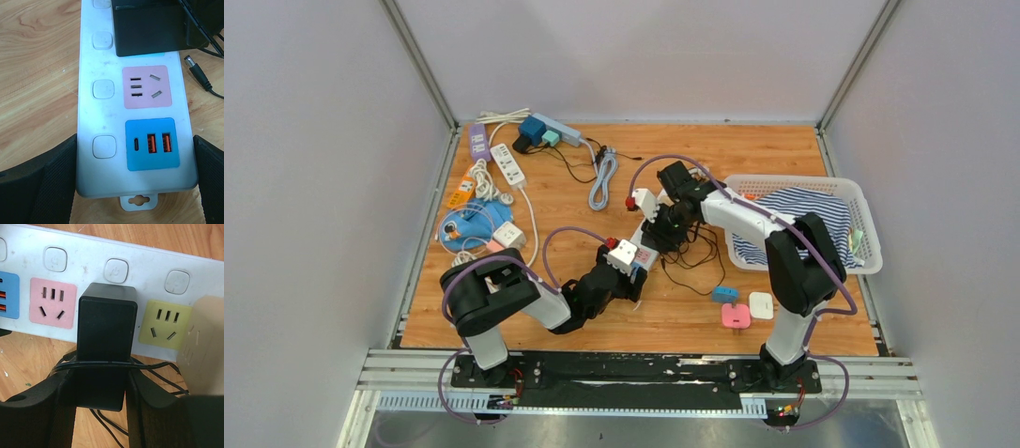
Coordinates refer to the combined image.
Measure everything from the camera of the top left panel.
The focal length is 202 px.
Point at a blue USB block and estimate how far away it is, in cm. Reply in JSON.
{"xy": [152, 144], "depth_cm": 13.3}
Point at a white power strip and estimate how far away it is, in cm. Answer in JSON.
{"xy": [86, 117], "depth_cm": 13.7}
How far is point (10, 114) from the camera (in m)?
0.168
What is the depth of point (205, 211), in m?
0.127
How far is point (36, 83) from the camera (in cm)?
17.8
